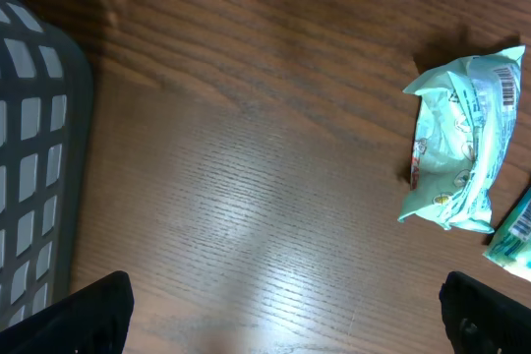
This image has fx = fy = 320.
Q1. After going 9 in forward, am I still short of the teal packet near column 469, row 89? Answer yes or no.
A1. No

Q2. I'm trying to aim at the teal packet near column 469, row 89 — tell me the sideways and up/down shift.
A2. Move 4.2 in right and 1.5 in up.

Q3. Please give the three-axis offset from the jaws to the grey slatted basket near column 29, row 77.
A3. Roughly 5.0 in left, 1.9 in up and 3.7 in forward.

